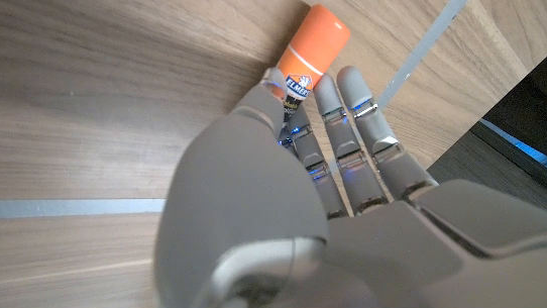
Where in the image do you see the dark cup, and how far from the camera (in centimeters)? I can't answer that: there isn't a dark cup in the photo.
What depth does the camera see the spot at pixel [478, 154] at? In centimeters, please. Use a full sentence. The depth of the spot at pixel [478, 154] is 127.8 cm.
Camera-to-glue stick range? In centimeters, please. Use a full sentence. The depth at the glue stick is 12.7 cm.
